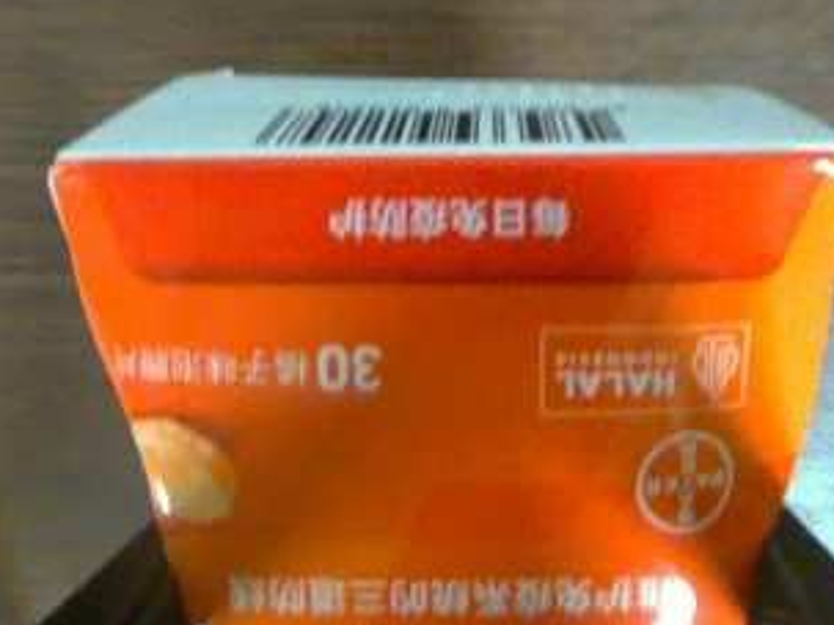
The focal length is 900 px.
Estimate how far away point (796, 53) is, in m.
0.153
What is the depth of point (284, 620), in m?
0.080
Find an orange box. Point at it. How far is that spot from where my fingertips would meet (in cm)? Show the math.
Where the fingertips would meet: pixel (422, 545), depth ~ 9.5 cm
Orange box: pixel (461, 293), depth ~ 7.3 cm
Ahead = object depth - fingertip depth = 7.3 - 9.5 = -2.2 cm
Right of the fingertips ~ 0.3 cm
Down from the fingertips ~ -2.9 cm
Total distance = sqrt(ahead**2 + right**2 + down**2) = sqrt((-2.2)**2 + 0.3**2 + (-2.9)**2) = 3.7 cm
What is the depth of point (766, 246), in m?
0.073
